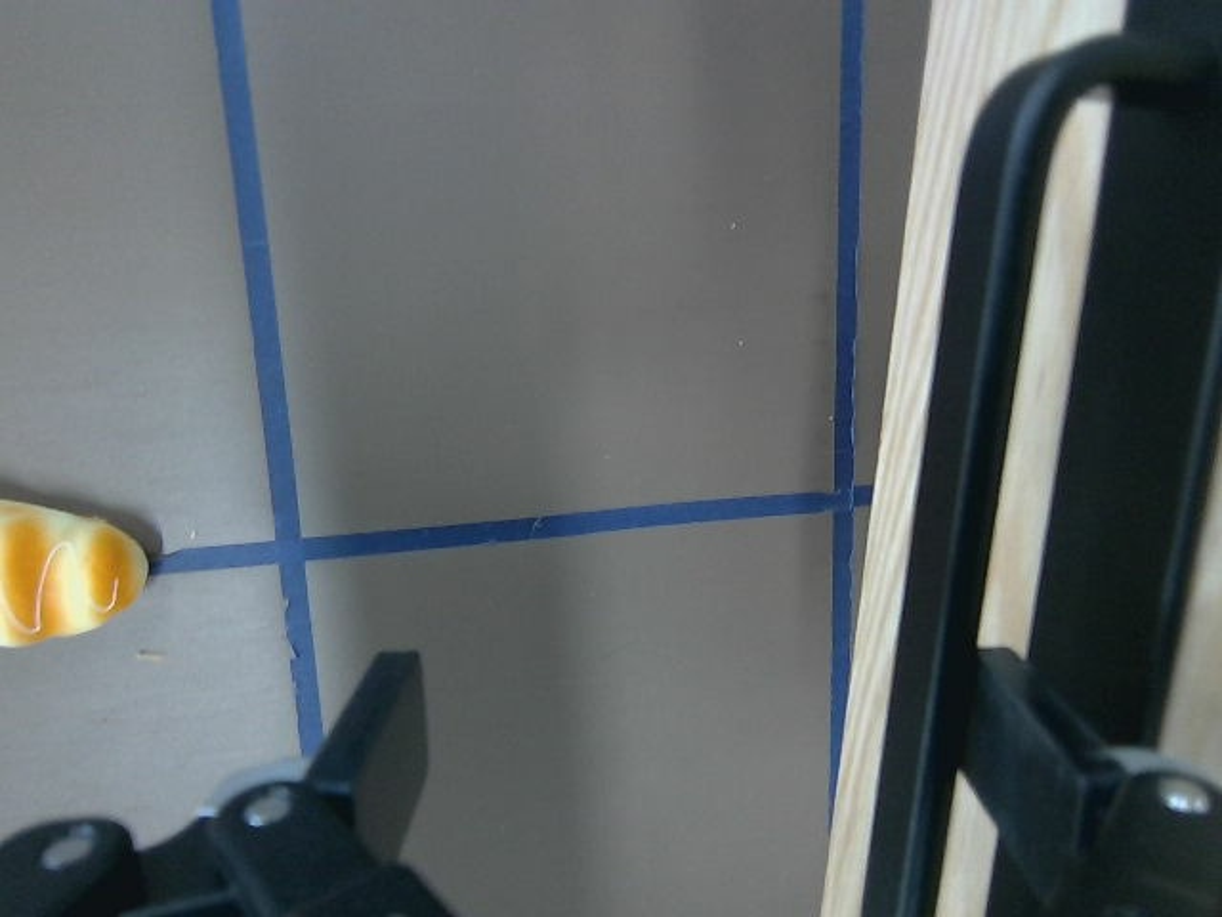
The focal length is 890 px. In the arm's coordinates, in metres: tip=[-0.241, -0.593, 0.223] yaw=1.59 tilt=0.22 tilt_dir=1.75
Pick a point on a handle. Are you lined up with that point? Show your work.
Handle: at (965, 575)
Spot straight below the gripper: (550, 460)
Offset right in the picture ≈ 0.032 m
Offset up in the picture ≈ 0.024 m (measured parallel to the ground, though from here the point appears below the landing spot)
Picture right, in the arm's axes = (cos(yaw), sin(yaw)) = (cos(1.59), sin(1.59)) = (-0.019, 1.000)
Picture up, in the arm's axes = (-sin(yaw), cos(yaw)) = (-1.000, -0.019)
Move = offset right × picture right + offset up × picture up = 0.032 × (-0.019, 1.000) + 0.024 × (-1.000, -0.019) = (-0.025, 0.032) m
Target = tip + move = (-0.241, -0.593) + (-0.025, 0.032) = (-0.266, -0.561) m
Distance to move = √((-0.025)² + 0.032²) = 0.041 m
Lined up (within 0.02 m)? 0.041 ≥ 0.02, so no
